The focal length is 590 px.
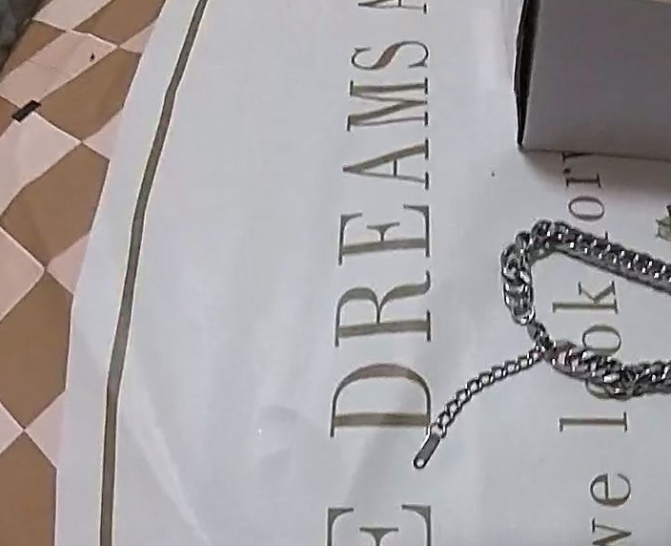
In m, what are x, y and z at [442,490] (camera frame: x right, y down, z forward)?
(0.028, 0.057, 0.145)

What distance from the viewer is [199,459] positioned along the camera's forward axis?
163mm

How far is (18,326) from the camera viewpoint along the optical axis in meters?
0.200

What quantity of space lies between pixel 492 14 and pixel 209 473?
200 millimetres

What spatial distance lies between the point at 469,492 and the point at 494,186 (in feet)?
0.312

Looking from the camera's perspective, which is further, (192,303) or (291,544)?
(192,303)

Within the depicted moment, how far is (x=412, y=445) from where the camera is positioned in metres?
0.152

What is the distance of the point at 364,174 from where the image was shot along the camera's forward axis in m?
0.193

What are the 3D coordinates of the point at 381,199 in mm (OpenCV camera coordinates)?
(14, -24, 187)

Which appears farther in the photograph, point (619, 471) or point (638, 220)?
point (638, 220)

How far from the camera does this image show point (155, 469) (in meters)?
0.164

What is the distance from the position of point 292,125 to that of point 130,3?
0.485 feet

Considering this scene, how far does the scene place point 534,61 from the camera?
0.488ft

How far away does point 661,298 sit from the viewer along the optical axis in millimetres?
156

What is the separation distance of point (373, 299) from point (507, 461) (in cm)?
6.1

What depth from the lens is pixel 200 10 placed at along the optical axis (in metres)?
0.255

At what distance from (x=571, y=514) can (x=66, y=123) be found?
252 mm

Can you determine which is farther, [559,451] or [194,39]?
[194,39]

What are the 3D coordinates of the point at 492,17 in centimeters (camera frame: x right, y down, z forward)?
(5.8, -10.7, 21.7)

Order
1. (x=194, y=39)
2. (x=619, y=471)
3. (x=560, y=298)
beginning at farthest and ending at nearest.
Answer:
1. (x=194, y=39)
2. (x=560, y=298)
3. (x=619, y=471)

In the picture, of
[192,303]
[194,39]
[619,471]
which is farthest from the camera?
[194,39]

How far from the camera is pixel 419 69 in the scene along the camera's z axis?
0.688ft

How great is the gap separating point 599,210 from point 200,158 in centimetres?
13.8
